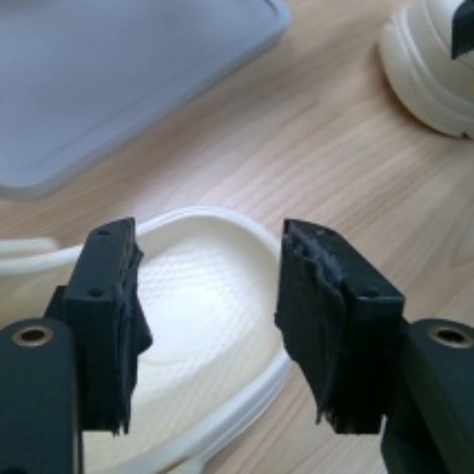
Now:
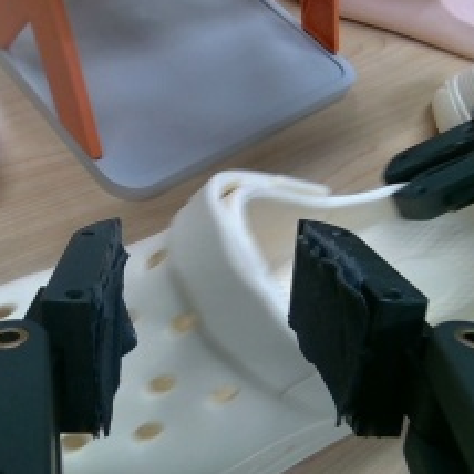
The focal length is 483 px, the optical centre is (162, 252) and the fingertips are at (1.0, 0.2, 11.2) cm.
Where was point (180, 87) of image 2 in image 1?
[77, 49]
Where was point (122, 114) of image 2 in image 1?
[4, 89]
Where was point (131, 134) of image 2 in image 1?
[16, 115]
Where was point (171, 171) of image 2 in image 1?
[68, 161]
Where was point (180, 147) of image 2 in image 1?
[79, 127]
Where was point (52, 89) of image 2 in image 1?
out of view
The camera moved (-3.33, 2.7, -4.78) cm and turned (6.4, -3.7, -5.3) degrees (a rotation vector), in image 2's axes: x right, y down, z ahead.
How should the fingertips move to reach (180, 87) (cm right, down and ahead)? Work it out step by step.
Match in image 1: (77, 49)
Lens distortion: small
Corrected for the turn = (77, 49) rotated by (-6.4, 3.7, 5.3) degrees = (127, 106)
Disparity in x = 127 - 180 = -53 px
Pixels from centre = 127 - 162 = -35 px
Depth = (focal length · move right - pixels from centre · move ahead) / disparity = (483 · (-3.33) - (-35) · (-4.78)) / (-53) = (-1608.39 - 167.3) / (-53) = -1775.69 / (-53) = 33.5 cm
Right of the camera = (x - centre x) · depth / focal length = (180 - 162) · 33.5 / 483 = 1.2 cm
Down from the camera = (y - centre y) · depth / focal length = (87 - 252) · 33.5 / 483 = -11.4 cm
Offset = (right, down, depth) - fingertips = (1.2, -11.4, 33.5) - (1.0, 0.2, 11.2) = (0.2, -11.6, 22.3) cm
Between the fingers? no
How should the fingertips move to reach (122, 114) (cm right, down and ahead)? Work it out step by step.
Match in image 1: (4, 89)
Lens distortion: small
Corrected for the turn = (4, 89) rotated by (-6.4, 3.7, 5.3) degrees = (55, 138)
Disparity in x = 55 - 122 = -67 px
Pixels from centre = 55 - 162 = -107 px
Depth = (focal length · move right - pixels from centre · move ahead) / disparity = (483 · (-3.33) - (-107) · (-4.78)) / (-67) = (-1608.39 - 511.46) / (-67) = -2119.85 / (-67) = 31.6 cm
Right of the camera = (x - centre x) · depth / focal length = (122 - 162) · 31.6 / 483 = -2.6 cm
Down from the camera = (y - centre y) · depth / focal length = (114 - 252) · 31.6 / 483 = -9.0 cm
Offset = (right, down, depth) - fingertips = (-2.6, -9.0, 31.6) - (1.0, 0.2, 11.2) = (-3.6, -9.2, 20.4) cm
Between the fingers? no
